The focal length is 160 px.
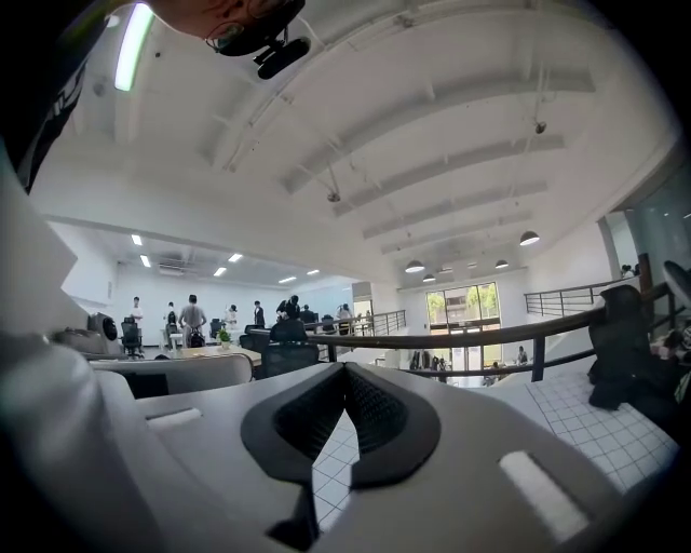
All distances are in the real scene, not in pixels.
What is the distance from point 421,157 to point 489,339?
3173 mm

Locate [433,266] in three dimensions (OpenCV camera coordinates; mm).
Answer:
(3429, -555, 5913)

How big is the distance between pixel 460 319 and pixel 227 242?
24.185 ft

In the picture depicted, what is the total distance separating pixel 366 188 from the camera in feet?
10.684

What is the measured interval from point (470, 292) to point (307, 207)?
6313mm

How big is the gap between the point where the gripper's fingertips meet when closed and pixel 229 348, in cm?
257.8

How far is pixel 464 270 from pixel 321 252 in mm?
5328

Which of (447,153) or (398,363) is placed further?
(398,363)

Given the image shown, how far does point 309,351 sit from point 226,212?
2282mm

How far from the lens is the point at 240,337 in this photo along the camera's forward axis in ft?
6.932

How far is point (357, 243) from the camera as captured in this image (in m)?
5.050

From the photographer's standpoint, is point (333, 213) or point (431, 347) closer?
point (431, 347)

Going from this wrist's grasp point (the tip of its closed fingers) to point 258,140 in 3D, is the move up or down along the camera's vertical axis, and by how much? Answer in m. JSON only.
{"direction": "up", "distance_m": 1.838}

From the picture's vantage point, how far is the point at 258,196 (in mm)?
2452

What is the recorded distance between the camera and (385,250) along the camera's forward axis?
593.6 cm

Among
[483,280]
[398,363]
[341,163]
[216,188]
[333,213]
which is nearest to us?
[216,188]

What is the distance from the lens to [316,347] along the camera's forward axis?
1.273m

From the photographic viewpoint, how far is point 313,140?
1958mm

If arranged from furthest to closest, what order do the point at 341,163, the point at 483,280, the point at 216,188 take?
the point at 483,280
the point at 341,163
the point at 216,188

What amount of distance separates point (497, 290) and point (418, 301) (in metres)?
3.139

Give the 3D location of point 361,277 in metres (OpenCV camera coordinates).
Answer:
(0.479, -0.104, 5.056)

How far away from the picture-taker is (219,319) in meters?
5.351

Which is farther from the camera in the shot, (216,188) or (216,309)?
(216,309)

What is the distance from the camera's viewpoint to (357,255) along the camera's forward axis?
495.5cm

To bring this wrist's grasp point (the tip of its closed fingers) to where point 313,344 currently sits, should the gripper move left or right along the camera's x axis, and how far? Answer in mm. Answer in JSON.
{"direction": "left", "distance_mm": 260}

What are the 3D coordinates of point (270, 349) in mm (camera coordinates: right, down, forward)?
(-646, 593, 1267)

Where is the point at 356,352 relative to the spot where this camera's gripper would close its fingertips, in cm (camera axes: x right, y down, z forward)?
(30.6, 190.4, 408.8)
